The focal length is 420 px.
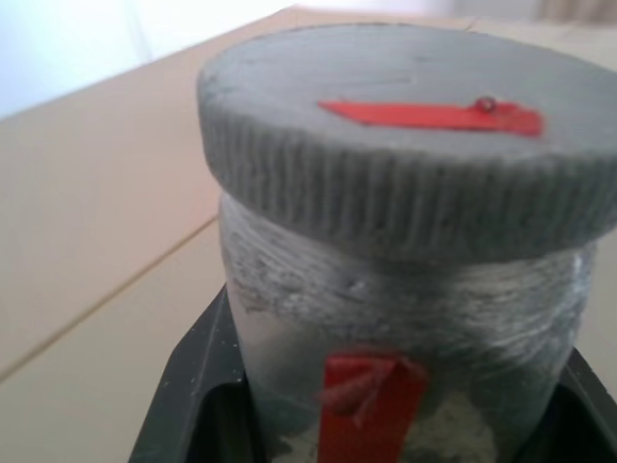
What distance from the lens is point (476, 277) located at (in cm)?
5.2

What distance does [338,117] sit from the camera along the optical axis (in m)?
0.049

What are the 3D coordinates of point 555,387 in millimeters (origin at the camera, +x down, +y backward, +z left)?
(23, -60, -37)

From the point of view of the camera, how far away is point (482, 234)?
47mm

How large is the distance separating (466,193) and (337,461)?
0.134 feet

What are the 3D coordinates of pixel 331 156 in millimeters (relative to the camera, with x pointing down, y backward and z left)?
(-8, -46, -3)

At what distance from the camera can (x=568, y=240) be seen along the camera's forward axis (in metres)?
0.050

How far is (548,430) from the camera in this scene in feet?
0.200

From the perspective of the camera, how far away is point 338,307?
0.180 ft

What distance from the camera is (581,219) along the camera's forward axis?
0.157 feet

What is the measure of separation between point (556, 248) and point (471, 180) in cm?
1.6

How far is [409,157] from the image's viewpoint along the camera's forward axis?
0.144ft

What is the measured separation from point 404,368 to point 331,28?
0.192 ft

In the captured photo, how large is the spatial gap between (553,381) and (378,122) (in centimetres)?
4.5
